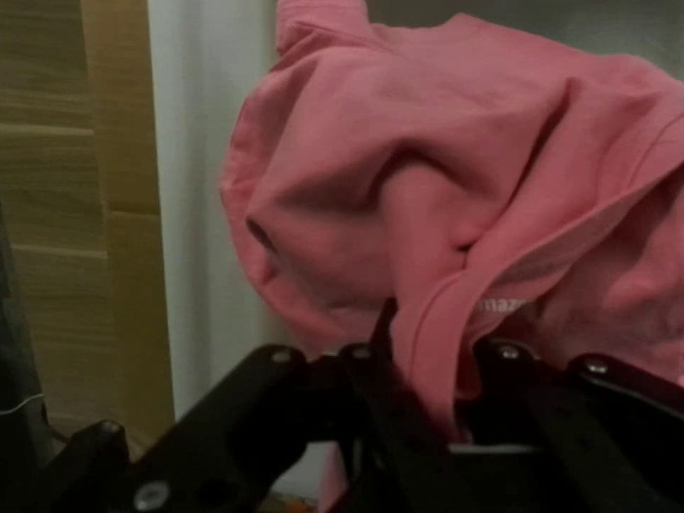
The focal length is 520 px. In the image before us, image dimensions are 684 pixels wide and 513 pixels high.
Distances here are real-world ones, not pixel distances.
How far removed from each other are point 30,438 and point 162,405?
194.7 centimetres

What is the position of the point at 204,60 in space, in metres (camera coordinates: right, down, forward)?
(-0.064, -0.091, 0.242)

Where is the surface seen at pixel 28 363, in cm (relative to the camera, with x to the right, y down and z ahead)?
(-110.8, 37.9, 180.9)

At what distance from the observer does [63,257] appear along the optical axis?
0.706 meters

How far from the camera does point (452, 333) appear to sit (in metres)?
0.119

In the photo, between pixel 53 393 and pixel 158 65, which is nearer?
pixel 158 65

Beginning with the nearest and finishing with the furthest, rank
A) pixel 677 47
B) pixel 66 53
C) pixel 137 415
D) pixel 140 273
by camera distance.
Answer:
pixel 677 47, pixel 140 273, pixel 137 415, pixel 66 53

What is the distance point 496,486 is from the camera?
0.286ft

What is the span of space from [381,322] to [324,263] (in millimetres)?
24

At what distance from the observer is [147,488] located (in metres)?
0.083

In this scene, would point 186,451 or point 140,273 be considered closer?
point 186,451

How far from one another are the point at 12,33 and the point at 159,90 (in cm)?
52.1

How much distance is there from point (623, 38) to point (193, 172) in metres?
0.230

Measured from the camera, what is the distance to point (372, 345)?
0.130 metres

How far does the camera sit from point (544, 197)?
0.458 feet

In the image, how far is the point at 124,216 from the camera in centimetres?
36.8

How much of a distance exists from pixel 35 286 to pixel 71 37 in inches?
13.80

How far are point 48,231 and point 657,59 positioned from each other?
0.704 meters

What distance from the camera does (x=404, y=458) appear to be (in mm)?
84

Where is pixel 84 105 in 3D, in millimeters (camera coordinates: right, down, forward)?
(-311, -183, 622)

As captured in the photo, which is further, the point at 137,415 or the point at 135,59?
the point at 137,415

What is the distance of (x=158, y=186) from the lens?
0.801 ft

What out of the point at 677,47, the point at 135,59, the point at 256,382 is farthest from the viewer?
the point at 135,59
